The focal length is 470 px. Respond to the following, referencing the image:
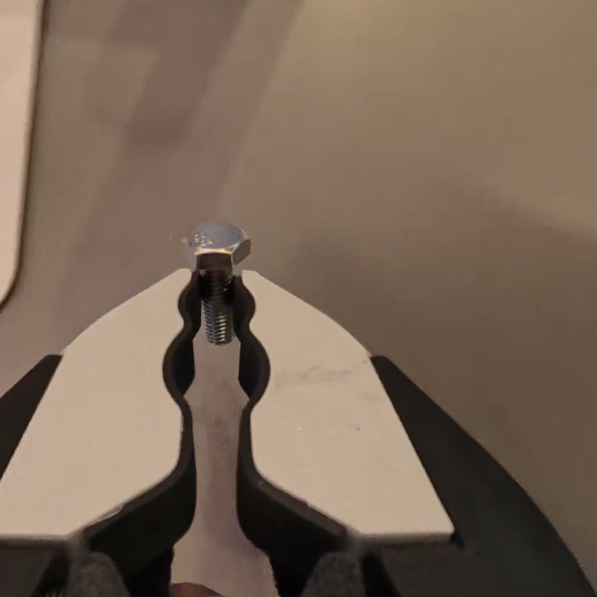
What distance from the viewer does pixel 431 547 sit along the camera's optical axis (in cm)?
6.5

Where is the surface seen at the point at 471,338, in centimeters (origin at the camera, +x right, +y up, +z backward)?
(6.4, -1.6, -19.3)

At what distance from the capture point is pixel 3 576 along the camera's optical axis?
0.168ft

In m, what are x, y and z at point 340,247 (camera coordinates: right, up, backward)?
(0.014, 0.020, -0.191)

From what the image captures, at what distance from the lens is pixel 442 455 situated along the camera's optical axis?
0.256 ft

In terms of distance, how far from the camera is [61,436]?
2.76 inches

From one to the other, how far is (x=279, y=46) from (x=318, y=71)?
0.019 meters

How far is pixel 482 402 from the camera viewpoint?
0.192 metres

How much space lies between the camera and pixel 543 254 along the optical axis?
0.649ft

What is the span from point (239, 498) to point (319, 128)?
156 millimetres

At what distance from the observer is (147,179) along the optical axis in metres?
0.186

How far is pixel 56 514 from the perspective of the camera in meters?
0.059

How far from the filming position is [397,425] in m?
0.082

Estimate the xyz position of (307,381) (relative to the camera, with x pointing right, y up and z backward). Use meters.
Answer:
(0.001, -0.016, -0.089)
